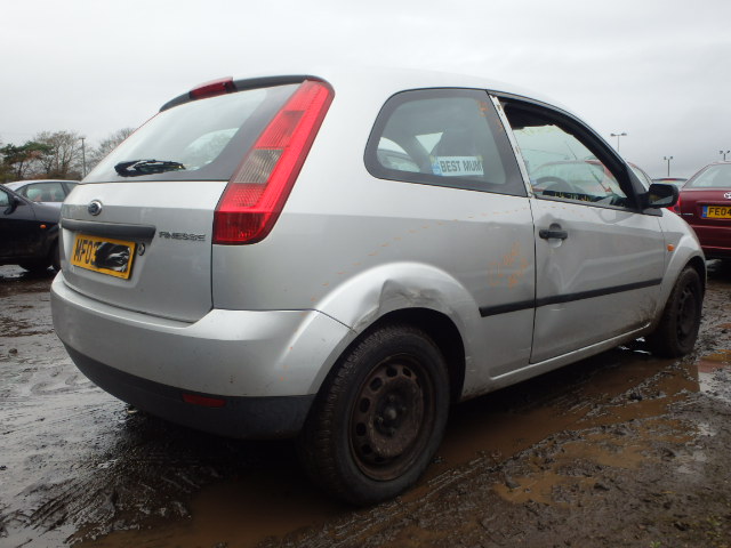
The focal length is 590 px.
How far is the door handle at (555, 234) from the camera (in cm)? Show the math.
Endpoints: (538, 234), (568, 234)
Physical span ≈ 11.8 cm
Span in pixels = 568 - 538 = 30 px
Distance = focal length × physical span / span in pixels = 590 × 11.8 / 30 = 232.1 cm
